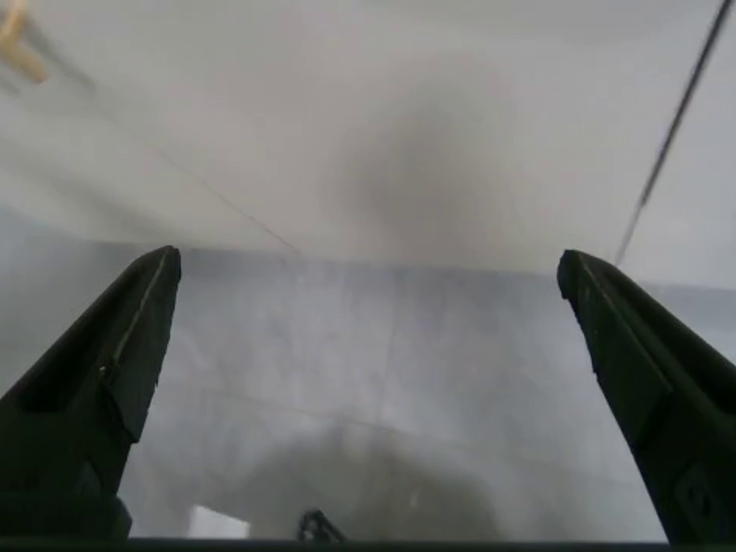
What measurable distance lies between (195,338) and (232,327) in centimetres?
7.7

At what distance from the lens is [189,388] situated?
82.3cm

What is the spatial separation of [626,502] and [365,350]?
0.360 m

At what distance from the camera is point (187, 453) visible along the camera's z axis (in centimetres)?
80.5

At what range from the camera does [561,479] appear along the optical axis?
23.83 inches

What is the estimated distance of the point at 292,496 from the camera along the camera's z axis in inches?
28.79

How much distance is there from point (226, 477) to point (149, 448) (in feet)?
0.532

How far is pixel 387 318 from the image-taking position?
2.347 feet

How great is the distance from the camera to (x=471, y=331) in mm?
672

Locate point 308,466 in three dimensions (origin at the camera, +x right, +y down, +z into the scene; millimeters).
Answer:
(-88, 280, 727)

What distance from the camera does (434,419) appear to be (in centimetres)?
66.7

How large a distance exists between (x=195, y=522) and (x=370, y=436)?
13.30 inches

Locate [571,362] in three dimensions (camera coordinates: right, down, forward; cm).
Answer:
(24.8, 10.6, 62.6)

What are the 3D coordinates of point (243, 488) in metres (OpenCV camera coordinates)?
(-0.195, 0.330, 0.762)

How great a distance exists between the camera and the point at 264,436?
76.0cm

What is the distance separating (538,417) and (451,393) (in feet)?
0.359

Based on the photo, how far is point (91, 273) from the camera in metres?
0.864

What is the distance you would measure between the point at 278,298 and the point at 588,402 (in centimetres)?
45.9
